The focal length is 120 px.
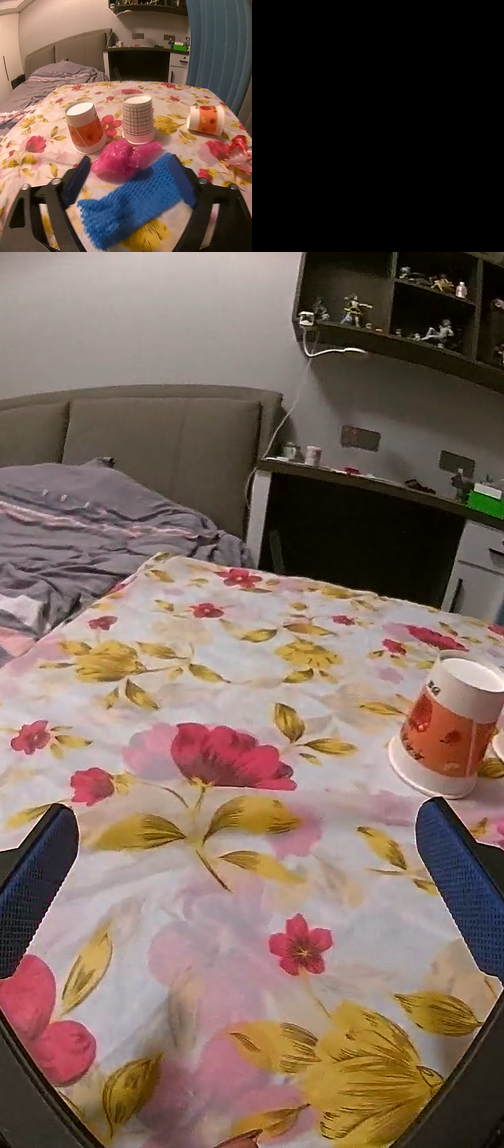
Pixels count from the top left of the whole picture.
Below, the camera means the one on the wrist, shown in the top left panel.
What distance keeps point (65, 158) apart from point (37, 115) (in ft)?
0.881

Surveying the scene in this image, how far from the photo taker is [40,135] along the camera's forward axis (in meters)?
0.256

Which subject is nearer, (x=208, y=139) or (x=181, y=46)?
(x=208, y=139)

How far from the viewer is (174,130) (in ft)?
0.827

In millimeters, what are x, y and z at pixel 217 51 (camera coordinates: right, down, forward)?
(596, -492, 495)

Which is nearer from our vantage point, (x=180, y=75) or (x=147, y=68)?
(x=180, y=75)

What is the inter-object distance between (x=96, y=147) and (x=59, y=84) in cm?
117.1

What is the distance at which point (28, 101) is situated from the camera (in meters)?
0.775

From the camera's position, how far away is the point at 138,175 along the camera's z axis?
0.165 m

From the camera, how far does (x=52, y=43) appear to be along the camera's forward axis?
4.631ft

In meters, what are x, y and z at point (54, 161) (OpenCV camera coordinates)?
(-0.138, 0.067, 0.196)

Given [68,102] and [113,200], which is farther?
[68,102]

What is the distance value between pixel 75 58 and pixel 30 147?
161.8 cm

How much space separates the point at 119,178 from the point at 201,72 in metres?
1.037

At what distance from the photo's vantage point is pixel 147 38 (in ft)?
4.565

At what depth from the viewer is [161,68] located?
4.109 feet

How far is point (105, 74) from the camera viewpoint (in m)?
1.272
